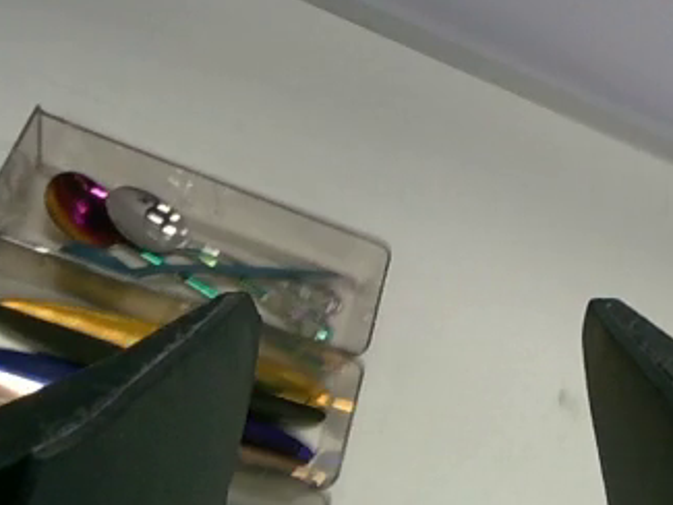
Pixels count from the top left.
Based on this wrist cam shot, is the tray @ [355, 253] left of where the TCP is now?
yes
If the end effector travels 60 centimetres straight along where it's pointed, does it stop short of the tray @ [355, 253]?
no
